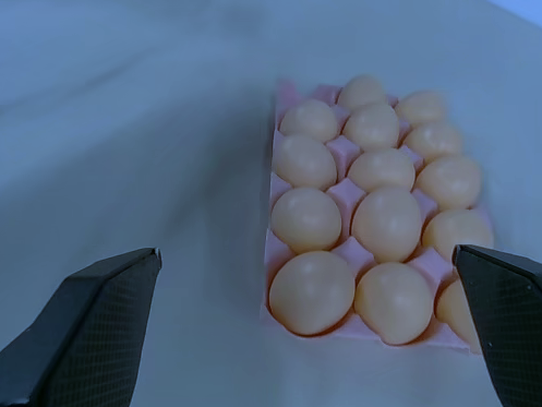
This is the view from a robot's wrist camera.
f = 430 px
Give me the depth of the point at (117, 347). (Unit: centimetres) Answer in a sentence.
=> It's roughly 7.6 cm from the lens.
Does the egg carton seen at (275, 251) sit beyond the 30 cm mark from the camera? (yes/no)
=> No.
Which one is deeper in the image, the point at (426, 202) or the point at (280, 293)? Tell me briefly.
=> Farther: the point at (426, 202)
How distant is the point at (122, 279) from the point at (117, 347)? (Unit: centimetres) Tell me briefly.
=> Approximately 1.3 cm.
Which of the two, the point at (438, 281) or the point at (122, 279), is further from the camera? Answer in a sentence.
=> The point at (438, 281), it's more distant.
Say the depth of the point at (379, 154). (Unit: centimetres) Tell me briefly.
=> Looks like 28.8 cm.
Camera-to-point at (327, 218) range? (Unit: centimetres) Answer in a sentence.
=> I'd say 25.1 cm.
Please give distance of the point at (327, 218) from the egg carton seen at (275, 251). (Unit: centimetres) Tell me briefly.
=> About 3.6 cm, straight-line.
